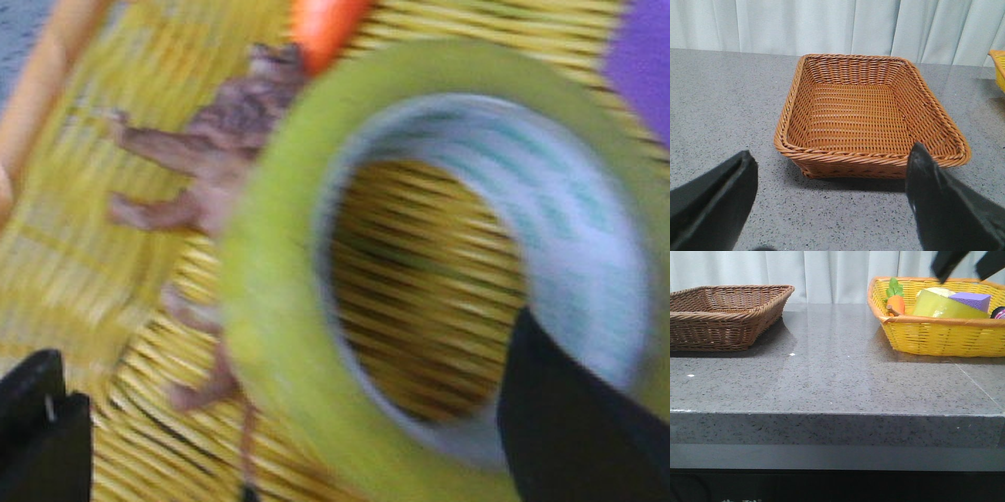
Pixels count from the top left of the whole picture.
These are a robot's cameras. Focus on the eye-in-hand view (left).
### sideways offset the tape seen at (295, 304) vs gripper
That's 0.001 metres right.

### How far to go forward till I'm level with the tape seen at (295, 304)?
Around 0.043 metres to go.

